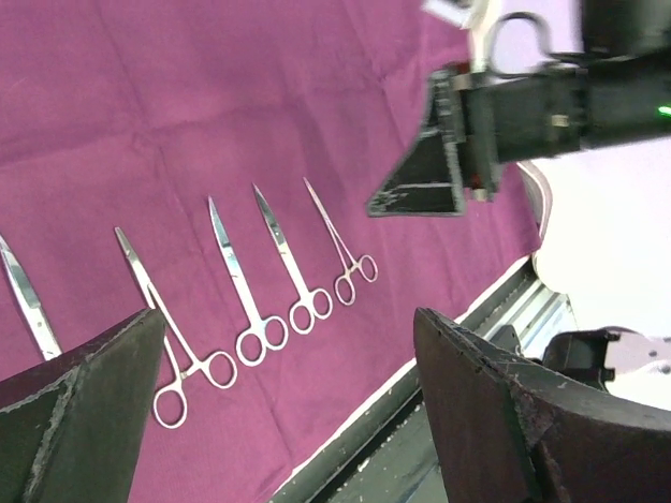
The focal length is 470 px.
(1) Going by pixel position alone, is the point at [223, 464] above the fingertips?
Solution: No.
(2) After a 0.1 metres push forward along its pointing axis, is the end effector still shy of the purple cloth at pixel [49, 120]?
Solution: yes
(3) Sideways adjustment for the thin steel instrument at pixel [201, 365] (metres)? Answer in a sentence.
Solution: The left/right gap between the gripper fingers and the thin steel instrument at pixel [201, 365] measures 0.062 metres to the left.
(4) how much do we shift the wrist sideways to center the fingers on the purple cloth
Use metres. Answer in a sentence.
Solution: The off-center distance of the purple cloth from the gripper centerline is 0.153 metres to the left.
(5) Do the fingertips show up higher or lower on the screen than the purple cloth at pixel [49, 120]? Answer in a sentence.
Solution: In the photo, the fingertips appear lower than the purple cloth at pixel [49, 120].
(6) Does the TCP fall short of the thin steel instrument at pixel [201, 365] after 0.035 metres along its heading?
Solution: yes
